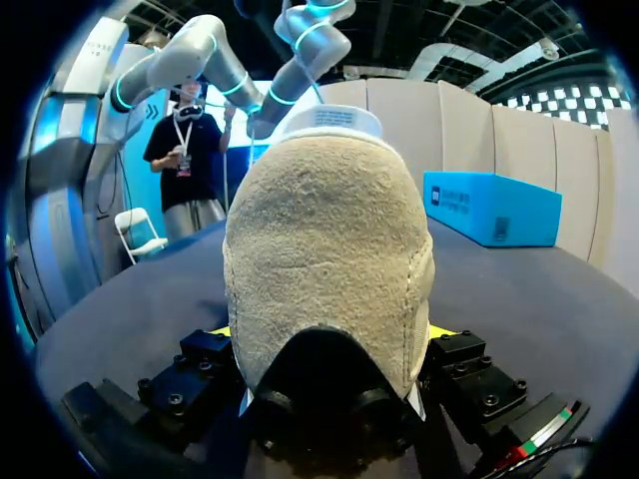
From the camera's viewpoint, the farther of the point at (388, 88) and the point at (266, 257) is the point at (388, 88).
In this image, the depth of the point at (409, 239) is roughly 64 millimeters.
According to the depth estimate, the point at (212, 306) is 172 millimeters from the camera.
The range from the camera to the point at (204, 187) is 1028 millimeters.
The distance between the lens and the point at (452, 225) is 456 millimeters.
